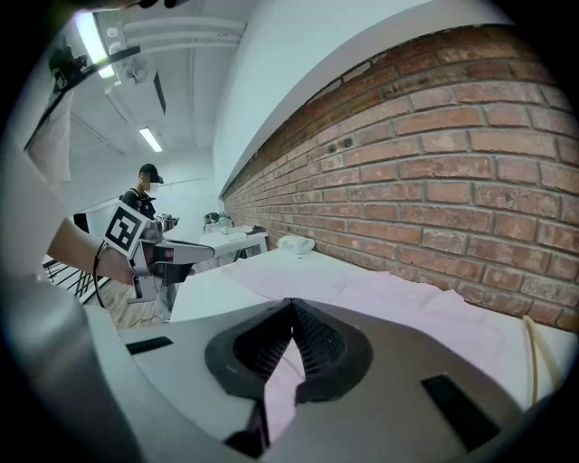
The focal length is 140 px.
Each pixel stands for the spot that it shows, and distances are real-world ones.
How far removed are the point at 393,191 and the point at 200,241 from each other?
1.467 meters

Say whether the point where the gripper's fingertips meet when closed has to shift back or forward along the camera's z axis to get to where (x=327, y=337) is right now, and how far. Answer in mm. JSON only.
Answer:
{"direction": "back", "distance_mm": 40}

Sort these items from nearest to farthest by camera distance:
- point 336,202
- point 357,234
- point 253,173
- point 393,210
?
point 393,210 < point 357,234 < point 336,202 < point 253,173

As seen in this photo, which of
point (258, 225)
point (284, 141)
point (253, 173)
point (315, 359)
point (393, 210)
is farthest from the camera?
point (258, 225)

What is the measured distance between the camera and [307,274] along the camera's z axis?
46.1 cm

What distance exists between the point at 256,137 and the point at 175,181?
4237 mm

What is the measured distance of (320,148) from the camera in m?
0.495

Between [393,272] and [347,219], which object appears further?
[347,219]

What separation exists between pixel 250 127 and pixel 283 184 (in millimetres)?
423

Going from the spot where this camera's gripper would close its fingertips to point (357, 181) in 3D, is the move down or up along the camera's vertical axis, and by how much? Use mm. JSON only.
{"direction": "up", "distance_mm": 224}

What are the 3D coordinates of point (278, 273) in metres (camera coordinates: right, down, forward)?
(-0.054, 0.146, 0.487)

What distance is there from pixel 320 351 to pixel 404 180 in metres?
0.409

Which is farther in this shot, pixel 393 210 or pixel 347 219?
pixel 347 219

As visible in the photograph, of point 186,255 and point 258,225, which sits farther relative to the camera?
point 258,225

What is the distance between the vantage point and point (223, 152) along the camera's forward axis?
171.4 cm

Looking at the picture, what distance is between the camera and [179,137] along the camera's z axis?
254.4 centimetres

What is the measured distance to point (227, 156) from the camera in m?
1.449

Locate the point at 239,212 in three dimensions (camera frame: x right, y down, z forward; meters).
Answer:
(-0.865, -0.334, 2.104)

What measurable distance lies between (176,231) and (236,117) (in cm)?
400.2

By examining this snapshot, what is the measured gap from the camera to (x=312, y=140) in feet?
1.692

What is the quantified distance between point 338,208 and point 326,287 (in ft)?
0.958

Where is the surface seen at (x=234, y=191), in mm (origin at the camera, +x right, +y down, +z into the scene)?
(-962, -701, 2105)

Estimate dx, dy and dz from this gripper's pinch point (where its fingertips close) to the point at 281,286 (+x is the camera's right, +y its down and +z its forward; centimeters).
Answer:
(-2.8, 11.1, 30.4)

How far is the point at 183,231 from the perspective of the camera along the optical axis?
348.8 cm

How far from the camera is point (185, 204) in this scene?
3.440m

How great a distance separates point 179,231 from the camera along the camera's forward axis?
3430 millimetres

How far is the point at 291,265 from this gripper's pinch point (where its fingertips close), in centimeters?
43.7
